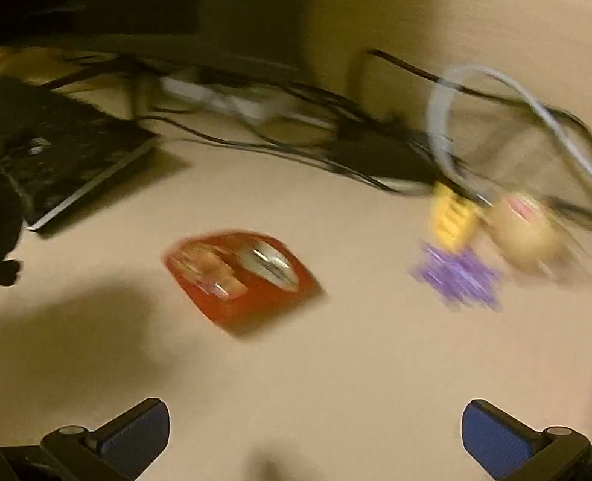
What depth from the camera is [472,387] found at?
213 mm

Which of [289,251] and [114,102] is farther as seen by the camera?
[114,102]

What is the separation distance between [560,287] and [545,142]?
17.0cm

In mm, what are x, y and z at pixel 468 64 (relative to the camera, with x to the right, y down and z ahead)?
(157, -169, 382)

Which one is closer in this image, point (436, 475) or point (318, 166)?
point (436, 475)

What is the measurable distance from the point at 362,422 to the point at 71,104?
0.393m

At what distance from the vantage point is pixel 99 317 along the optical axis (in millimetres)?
246

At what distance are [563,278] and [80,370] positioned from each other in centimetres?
31.6

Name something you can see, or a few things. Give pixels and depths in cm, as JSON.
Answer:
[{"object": "rounded tan wrapped bun", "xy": [525, 233], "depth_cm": 30.2}, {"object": "desk", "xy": [338, 372], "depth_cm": 22.1}, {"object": "glossy red snack packet", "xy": [242, 281], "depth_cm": 24.9}]

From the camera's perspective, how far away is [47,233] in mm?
305

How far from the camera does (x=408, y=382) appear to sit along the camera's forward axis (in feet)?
0.709

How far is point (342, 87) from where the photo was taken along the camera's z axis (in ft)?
1.506

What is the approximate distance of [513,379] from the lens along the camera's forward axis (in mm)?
216

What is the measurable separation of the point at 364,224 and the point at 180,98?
0.967ft

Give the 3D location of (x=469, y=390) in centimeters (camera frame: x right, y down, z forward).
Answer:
(8.9, 7.5, 21.1)

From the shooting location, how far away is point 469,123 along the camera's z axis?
0.407 meters

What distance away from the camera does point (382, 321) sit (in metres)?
0.248

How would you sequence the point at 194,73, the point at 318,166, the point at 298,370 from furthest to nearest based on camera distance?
the point at 194,73 → the point at 318,166 → the point at 298,370
